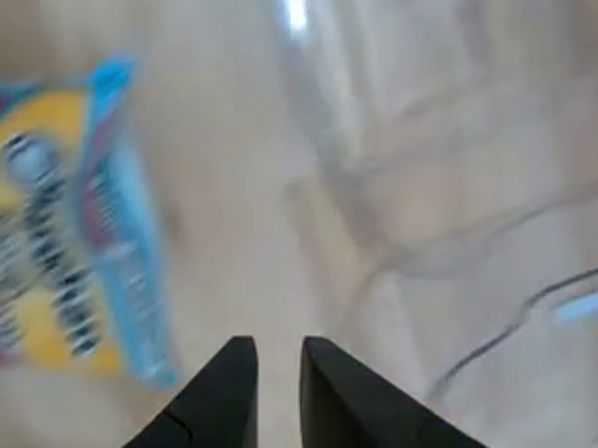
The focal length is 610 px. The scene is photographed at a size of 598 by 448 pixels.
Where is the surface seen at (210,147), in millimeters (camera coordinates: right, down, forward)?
(-40, -34, 265)

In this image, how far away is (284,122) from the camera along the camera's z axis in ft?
0.888

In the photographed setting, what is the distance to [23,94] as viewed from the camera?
0.651 feet

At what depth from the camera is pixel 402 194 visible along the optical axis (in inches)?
11.52

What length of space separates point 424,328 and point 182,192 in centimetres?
14.2

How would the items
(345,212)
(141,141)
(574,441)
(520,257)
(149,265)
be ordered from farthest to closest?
(574,441) → (520,257) → (345,212) → (141,141) → (149,265)

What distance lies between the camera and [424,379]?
32.2 centimetres

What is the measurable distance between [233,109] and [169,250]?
0.069 meters

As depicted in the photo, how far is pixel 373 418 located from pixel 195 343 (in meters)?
0.225

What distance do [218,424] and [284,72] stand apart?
0.707 ft

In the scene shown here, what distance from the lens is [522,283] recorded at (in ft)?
1.051

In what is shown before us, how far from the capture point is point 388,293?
0.304 meters

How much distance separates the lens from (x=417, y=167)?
291 mm

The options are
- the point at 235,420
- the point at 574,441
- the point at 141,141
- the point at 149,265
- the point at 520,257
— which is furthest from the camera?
the point at 574,441

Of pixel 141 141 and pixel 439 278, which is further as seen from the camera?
pixel 439 278

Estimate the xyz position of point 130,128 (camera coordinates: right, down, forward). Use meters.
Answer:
(-0.073, -0.041, 0.255)

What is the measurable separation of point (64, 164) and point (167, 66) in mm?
71

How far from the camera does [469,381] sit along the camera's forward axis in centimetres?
32.9

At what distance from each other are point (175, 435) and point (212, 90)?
0.694ft

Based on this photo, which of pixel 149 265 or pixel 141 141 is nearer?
pixel 149 265

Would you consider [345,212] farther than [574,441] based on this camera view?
No

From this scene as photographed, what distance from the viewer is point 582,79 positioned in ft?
0.981

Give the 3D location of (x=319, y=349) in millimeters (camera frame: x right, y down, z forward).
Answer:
(3, 20, 96)
